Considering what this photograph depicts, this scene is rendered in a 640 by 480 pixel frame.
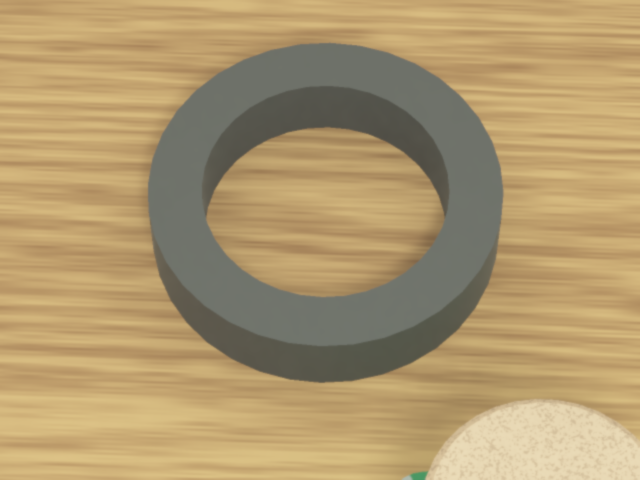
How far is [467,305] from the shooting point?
70.0 cm

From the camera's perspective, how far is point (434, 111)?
719 mm

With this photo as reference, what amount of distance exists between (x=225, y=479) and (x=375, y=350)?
0.059 metres

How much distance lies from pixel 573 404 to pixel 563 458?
1.6cm

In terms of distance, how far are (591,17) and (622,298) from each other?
4.22 inches

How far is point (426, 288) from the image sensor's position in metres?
0.687

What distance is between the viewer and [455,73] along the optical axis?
2.478ft

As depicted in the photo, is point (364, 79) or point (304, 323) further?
point (364, 79)

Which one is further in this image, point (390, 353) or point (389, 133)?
point (389, 133)

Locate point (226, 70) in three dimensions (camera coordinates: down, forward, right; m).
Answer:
(-0.054, 0.727, -0.030)

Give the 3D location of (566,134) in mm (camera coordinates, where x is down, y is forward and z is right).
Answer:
(-34, 743, 80)

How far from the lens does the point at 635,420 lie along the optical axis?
69.1 cm

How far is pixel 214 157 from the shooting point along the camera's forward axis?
0.718 meters

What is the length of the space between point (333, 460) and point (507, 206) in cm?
10.4

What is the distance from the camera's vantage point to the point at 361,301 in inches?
26.95

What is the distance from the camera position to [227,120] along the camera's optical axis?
28.24 inches

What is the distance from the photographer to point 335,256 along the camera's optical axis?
2.363ft

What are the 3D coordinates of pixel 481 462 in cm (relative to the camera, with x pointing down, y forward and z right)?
(5.6, 57.7, 4.1)

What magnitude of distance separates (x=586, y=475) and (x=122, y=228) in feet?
0.681
